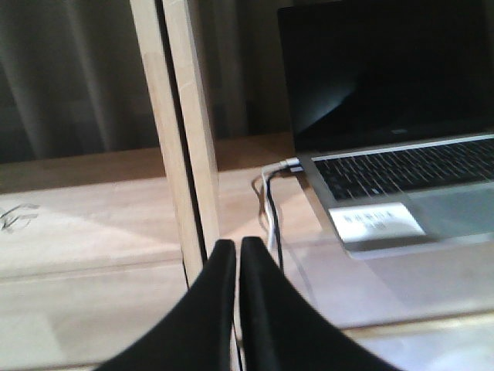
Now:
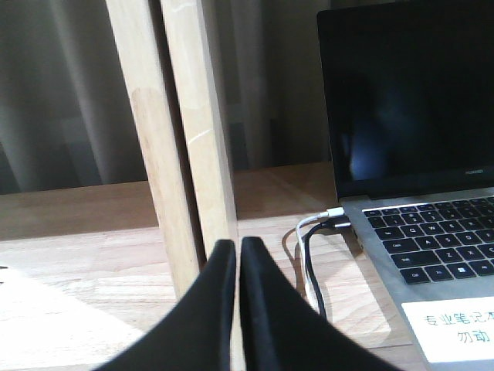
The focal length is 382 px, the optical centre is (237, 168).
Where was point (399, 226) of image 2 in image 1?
[337, 169]
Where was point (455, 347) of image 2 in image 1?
[360, 232]
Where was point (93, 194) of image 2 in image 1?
[100, 159]
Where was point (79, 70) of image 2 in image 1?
[86, 57]
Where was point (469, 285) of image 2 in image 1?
[378, 199]
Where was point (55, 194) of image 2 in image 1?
[68, 160]
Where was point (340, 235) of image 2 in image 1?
[294, 176]
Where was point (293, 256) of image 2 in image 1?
[259, 192]
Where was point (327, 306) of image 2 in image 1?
[280, 218]
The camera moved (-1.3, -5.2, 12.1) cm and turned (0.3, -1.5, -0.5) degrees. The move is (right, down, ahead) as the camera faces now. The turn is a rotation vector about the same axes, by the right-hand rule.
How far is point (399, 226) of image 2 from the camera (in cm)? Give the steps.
Match in image 1: (337, 169)
Lens distortion: small
Without the rotation = (337, 169) rotated by (-0.3, 1.5, 0.5) degrees = (348, 172)
Shift in y = 172 - 226 = -54 px
Pixels from centre = 172 - 168 = 4 px
Depth = (focal length × move down - pixels from centre × move ahead) / shift = (382 × (-5.2) - 4 × 12.1) / (-54) = (-1986.4 - 48.4) / (-54) = -2034.8 / (-54) = 37.7 cm
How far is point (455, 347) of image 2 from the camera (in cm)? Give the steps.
Match in image 1: (360, 232)
Lens distortion: small
Without the rotation = (360, 232) rotated by (-0.3, 1.5, 0.5) degrees = (371, 236)
Shift in y = 236 - 347 = -111 px
Pixels from centre = 236 - 168 = 68 px
Depth = (focal length × move down - pixels from centre × move ahead) / shift = (382 × (-5.2) - 68 × 12.1) / (-111) = (-1986.4 - 822.8) / (-111) = -2809.2 / (-111) = 25.3 cm
